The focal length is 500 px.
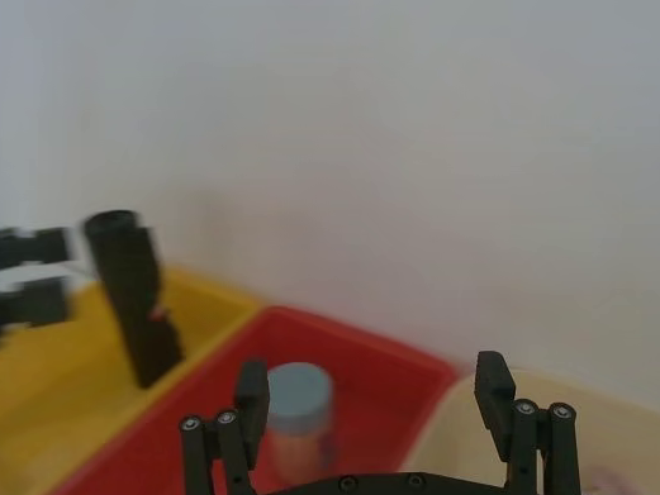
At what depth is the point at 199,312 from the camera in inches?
18.96

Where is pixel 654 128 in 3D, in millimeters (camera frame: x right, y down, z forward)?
(166, -61, 250)

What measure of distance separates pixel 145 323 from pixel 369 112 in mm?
253

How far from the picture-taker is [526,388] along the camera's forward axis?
1.139 ft

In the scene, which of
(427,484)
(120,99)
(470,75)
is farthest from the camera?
(120,99)

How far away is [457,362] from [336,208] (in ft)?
0.501

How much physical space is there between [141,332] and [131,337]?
0.034 ft

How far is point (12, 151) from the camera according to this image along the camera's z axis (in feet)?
1.977

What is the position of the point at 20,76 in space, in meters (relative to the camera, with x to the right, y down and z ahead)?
(-0.320, -0.177, 0.529)

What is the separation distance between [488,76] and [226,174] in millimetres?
234

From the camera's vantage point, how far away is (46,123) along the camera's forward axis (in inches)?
21.28

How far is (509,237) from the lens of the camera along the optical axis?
0.317 metres

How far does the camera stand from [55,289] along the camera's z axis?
20.1 cm

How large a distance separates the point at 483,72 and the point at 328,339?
23.6 cm

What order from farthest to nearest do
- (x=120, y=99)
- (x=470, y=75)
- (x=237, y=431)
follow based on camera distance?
(x=120, y=99), (x=470, y=75), (x=237, y=431)

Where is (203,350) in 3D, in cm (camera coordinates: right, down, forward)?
(-10.0, 8.2, 39.9)

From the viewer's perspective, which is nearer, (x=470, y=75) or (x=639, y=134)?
(x=639, y=134)

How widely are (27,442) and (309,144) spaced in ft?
1.100

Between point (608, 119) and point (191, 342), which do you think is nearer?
point (608, 119)

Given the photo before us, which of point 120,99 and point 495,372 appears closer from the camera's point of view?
point 495,372

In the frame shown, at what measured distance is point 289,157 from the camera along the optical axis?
0.386m

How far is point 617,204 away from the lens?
0.274 metres

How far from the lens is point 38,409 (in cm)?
44.3
